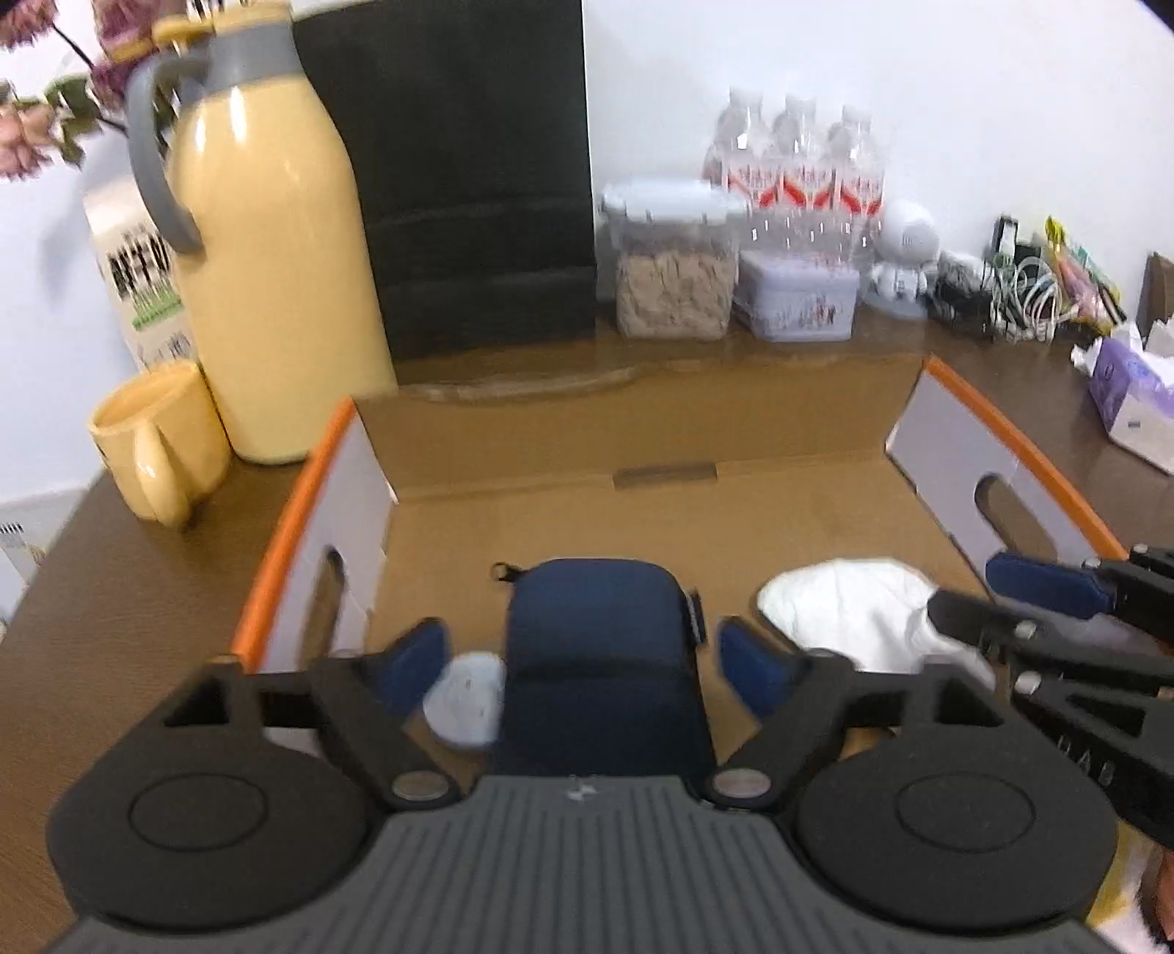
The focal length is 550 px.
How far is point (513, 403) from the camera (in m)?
0.267
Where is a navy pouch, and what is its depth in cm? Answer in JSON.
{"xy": [601, 637], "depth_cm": 18.9}
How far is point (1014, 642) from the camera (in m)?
0.122
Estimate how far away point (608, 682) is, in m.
0.174
